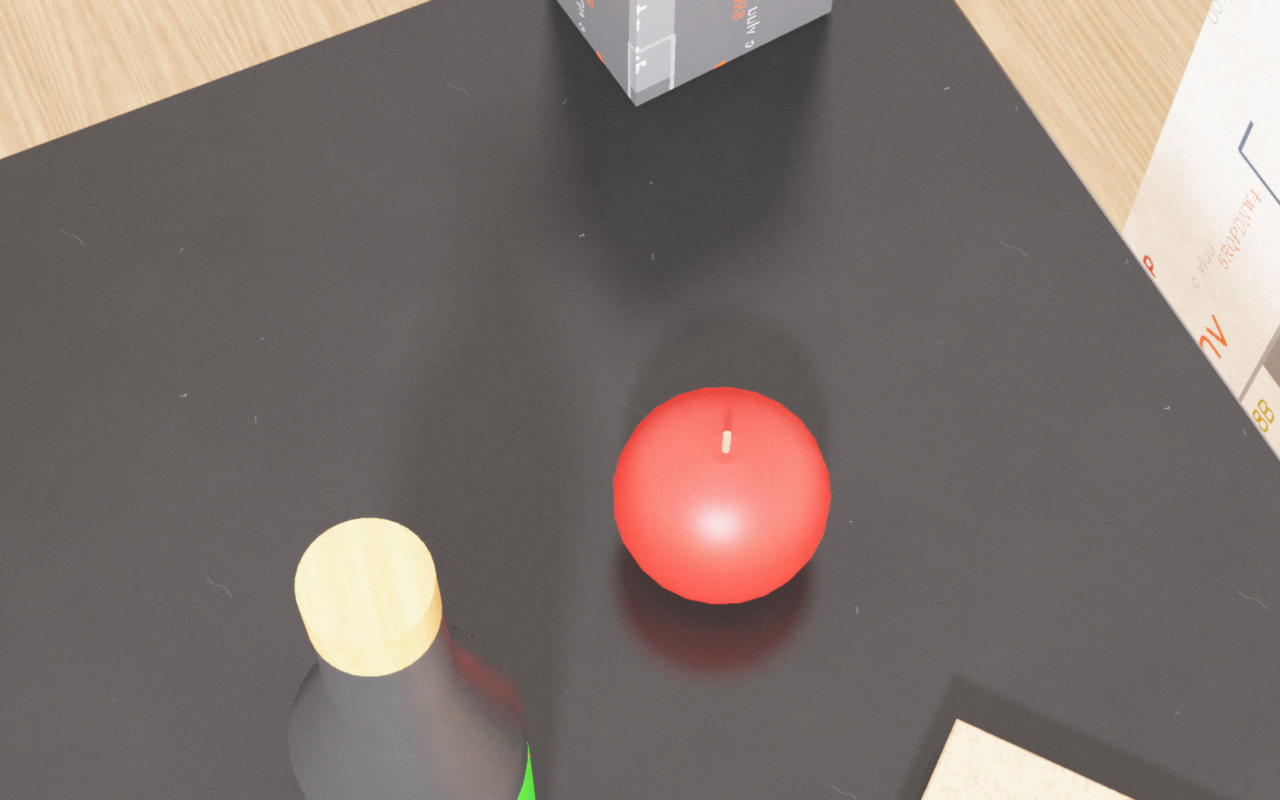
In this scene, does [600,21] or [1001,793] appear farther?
[600,21]

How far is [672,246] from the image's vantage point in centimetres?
75.0

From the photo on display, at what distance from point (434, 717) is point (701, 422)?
192 millimetres

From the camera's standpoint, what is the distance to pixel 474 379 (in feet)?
2.372

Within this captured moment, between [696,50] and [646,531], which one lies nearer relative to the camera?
[646,531]

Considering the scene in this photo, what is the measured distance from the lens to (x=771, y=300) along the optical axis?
2.426 ft

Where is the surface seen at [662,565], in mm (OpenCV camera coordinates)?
(7, 52, 646)

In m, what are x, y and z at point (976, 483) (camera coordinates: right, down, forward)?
(0.117, 0.029, 0.705)

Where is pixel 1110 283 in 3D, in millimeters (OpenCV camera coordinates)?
(172, -43, 744)

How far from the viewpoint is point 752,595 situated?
65.3 centimetres

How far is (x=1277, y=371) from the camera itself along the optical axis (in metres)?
1.219

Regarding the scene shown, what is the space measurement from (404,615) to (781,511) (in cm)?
22.5

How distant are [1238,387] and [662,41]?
2.115ft

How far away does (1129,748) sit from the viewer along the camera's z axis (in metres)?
0.660

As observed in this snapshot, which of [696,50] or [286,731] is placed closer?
[286,731]

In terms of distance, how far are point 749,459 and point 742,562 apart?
32mm

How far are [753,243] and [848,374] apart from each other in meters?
0.064

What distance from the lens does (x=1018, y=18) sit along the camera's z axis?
1.879m

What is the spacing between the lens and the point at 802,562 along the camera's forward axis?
2.148 feet

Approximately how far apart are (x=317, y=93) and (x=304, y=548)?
0.192 meters

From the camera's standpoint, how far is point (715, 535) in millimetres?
633
